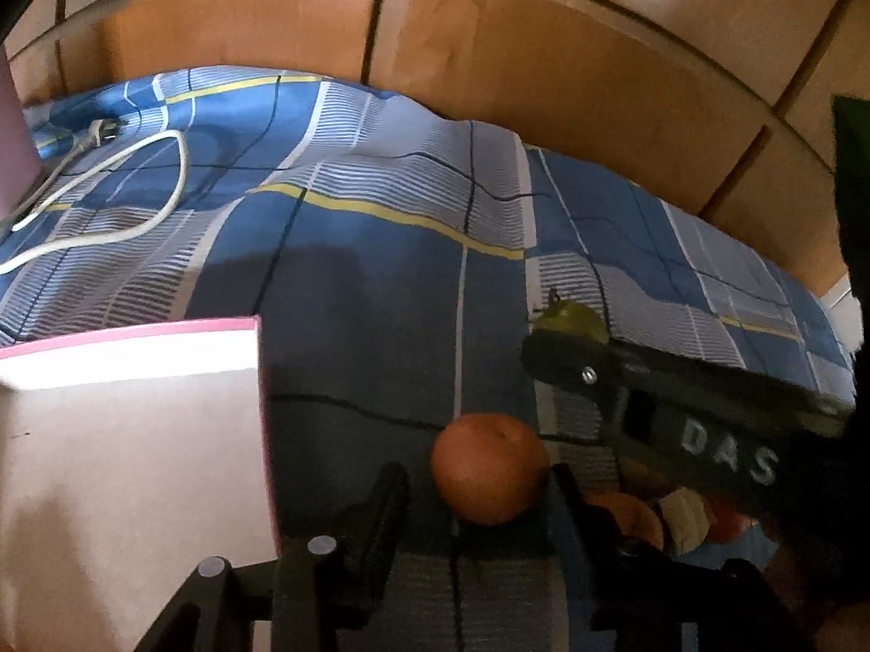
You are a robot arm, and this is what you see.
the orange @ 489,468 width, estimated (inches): 1.5
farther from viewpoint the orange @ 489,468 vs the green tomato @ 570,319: green tomato
